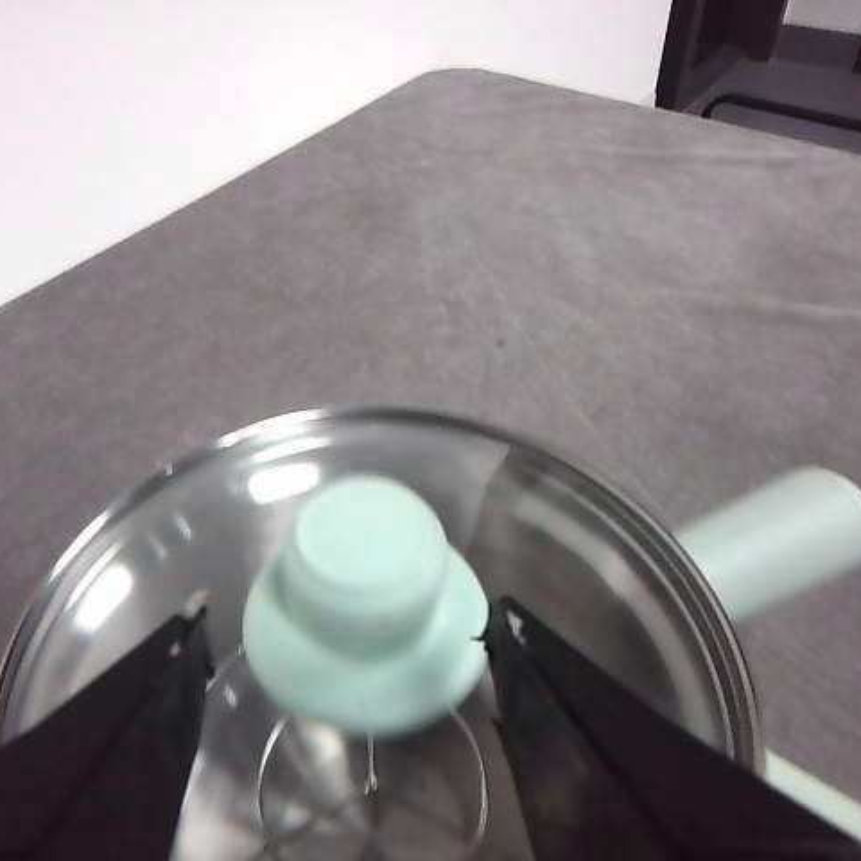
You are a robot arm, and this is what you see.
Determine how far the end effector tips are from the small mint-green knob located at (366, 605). ~21 millimeters
